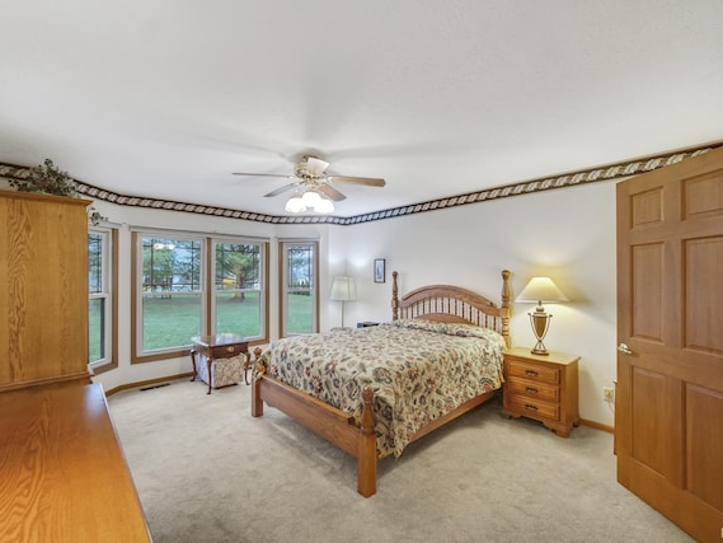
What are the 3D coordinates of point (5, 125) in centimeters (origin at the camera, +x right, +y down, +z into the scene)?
(-236, -97, 225)

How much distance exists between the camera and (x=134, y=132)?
241 centimetres

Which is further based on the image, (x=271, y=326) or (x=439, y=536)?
(x=271, y=326)

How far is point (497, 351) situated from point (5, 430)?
11.9 feet

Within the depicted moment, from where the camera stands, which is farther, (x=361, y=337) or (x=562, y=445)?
(x=361, y=337)

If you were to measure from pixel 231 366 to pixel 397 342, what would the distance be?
231cm

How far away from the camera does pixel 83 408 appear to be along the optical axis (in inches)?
63.7

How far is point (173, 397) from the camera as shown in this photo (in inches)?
161

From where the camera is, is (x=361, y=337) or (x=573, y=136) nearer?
(x=573, y=136)

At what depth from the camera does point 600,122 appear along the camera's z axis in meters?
2.37

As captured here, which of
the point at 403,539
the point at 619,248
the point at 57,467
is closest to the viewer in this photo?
the point at 57,467

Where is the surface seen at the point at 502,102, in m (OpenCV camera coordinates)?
(0.83, -1.00, 2.07)

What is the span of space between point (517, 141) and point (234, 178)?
2646mm

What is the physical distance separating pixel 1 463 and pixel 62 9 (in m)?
1.64

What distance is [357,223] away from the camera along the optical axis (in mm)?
5825

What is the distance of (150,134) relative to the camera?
2.43 meters

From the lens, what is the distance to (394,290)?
5.16m

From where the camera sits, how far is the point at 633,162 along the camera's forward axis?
3157 mm

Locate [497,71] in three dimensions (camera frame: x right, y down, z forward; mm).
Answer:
(679, -999, 1761)

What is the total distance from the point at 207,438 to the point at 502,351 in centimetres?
300

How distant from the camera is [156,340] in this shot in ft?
15.3

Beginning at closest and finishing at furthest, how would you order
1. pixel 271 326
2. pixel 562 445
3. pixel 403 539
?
pixel 403 539, pixel 562 445, pixel 271 326

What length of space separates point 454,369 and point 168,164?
125 inches
